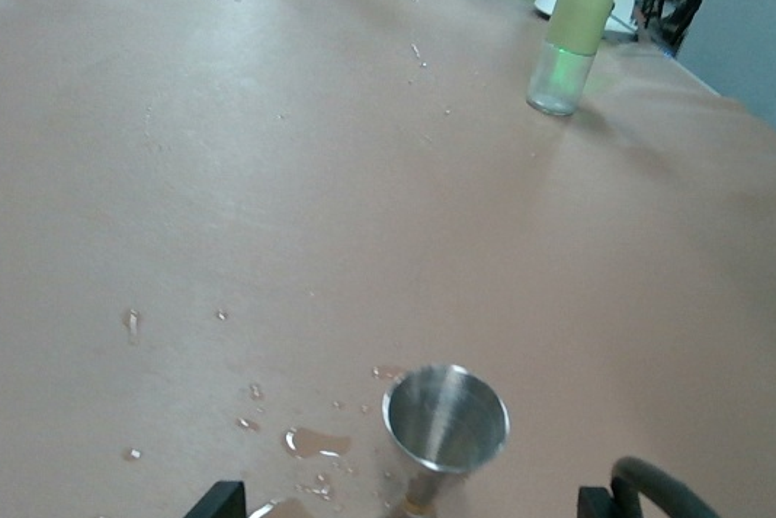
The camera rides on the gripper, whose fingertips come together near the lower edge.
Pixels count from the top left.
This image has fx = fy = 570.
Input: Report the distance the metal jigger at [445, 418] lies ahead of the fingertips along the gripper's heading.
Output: Roughly 7.1 centimetres
